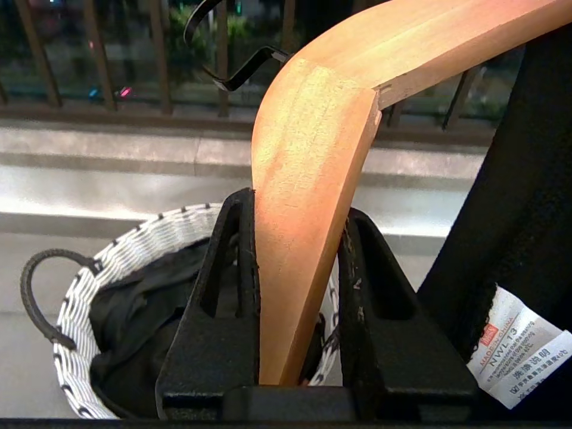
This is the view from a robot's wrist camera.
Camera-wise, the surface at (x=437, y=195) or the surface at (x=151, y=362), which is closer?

the surface at (x=151, y=362)

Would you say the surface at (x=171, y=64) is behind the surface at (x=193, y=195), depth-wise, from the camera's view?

no

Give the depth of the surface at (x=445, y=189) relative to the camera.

approx. 37.8 inches

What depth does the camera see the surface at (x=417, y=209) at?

approx. 39.1 inches

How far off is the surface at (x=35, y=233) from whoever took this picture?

approx. 36.7 inches

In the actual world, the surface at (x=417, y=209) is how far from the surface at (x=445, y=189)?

approx. 3.2 inches

